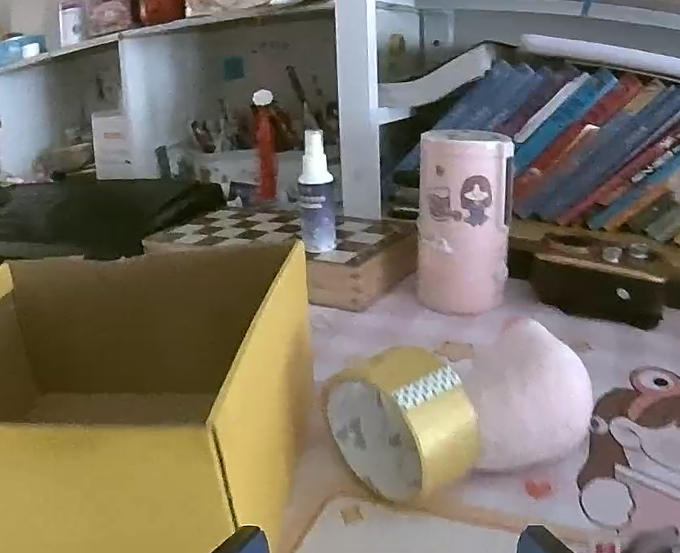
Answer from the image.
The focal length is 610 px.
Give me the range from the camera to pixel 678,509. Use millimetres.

Roughly 313mm.

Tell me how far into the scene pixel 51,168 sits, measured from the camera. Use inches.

That's 45.7in.

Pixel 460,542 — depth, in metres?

Estimated at 0.309m.

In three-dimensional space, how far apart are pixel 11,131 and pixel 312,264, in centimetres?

Best guess: 89.8cm.

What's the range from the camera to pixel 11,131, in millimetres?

Approximately 1130mm.

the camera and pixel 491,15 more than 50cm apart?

Yes

